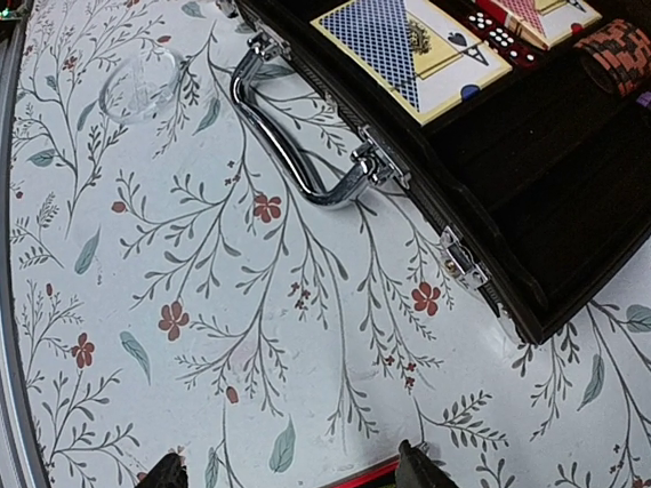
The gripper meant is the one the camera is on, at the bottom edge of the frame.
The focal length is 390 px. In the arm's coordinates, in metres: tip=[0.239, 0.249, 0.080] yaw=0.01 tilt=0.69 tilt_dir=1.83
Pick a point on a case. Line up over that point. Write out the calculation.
Case: at (528, 177)
Where the gripper would land: (325, 424)
Gap right in the image ≈ 0.098 m
Gap up in the image ≈ 0.101 m
Image right, in the arm's axes = (cos(yaw), sin(yaw)) = (cos(0.01), sin(0.01)) = (1.000, 0.010)
Image up, in the arm's axes = (-sin(yaw), cos(yaw)) = (-0.010, 1.000)
Move = gap right · image right + gap up · image up = 0.098 · (1.000, 0.010) + 0.101 · (-0.010, 1.000) = (0.097, 0.102) m
New position = tip + move = (0.239, 0.249) + (0.097, 0.102) = (0.336, 0.351) m
Distance to move = √(0.097² + 0.102²) = 0.141 m
Lined up before the move (within 0.02 m)? 0.141 ≥ 0.02, so no
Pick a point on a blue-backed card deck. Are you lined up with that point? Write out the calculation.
Blue-backed card deck: at (416, 50)
Where the gripper would land: (325, 424)
Gap right in the image ≈ 0.058 m
Gap up in the image ≈ 0.173 m
Image right, in the arm's axes = (cos(yaw), sin(yaw)) = (cos(0.01), sin(0.01)) = (1.000, 0.010)
Image up, in the arm's axes = (-sin(yaw), cos(yaw)) = (-0.010, 1.000)
Move = gap right · image right + gap up · image up = 0.058 · (1.000, 0.010) + 0.173 · (-0.010, 1.000) = (0.056, 0.174) m
New position = tip + move = (0.239, 0.249) + (0.056, 0.174) = (0.295, 0.423) m
Distance to move = √(0.056² + 0.174²) = 0.183 m
Lined up (within 0.02 m)? 0.183 ≥ 0.02, so no
